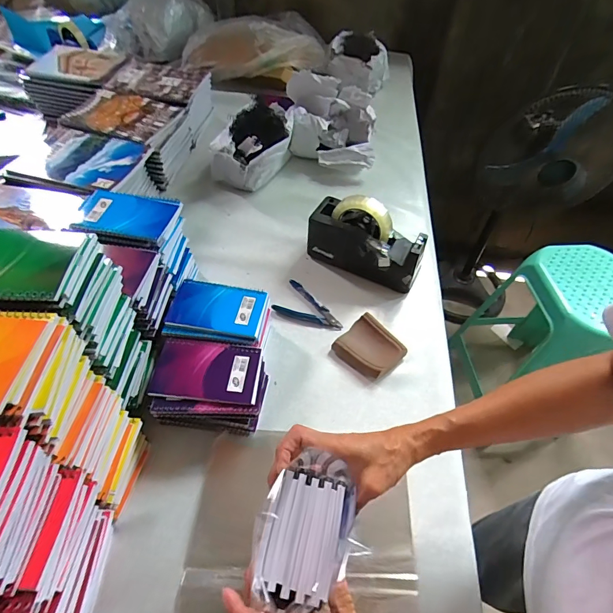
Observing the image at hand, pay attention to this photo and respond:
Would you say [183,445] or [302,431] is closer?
[302,431]

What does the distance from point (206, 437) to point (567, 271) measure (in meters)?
1.086

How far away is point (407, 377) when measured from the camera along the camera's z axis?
0.582 meters

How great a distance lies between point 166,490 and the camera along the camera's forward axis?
46.5 centimetres

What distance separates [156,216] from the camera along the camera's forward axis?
56.9 centimetres

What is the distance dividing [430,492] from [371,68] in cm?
107.8

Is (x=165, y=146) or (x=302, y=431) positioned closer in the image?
(x=302, y=431)

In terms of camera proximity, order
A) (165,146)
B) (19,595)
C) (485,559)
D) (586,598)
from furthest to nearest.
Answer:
(165,146)
(485,559)
(586,598)
(19,595)

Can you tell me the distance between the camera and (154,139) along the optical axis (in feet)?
2.477

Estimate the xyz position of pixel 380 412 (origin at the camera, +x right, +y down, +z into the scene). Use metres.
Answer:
(0.107, 0.152, 0.544)

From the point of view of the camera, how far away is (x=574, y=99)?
3.460ft

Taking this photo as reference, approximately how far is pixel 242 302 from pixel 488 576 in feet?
1.909

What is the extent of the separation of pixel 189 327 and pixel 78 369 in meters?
0.174

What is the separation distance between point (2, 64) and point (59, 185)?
34.43 inches

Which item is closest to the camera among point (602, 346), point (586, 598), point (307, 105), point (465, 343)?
point (586, 598)

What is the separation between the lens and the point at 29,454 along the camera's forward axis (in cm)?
26.7

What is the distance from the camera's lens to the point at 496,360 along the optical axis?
1647 millimetres

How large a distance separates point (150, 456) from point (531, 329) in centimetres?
158.2

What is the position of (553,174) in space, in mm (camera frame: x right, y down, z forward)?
(786, -422, 1204)

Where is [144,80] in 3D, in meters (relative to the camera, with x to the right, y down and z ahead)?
(-0.373, -0.521, 0.878)

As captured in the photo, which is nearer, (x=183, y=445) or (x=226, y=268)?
(x=183, y=445)

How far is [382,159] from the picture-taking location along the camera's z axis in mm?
952

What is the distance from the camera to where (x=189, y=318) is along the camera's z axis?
0.556 metres
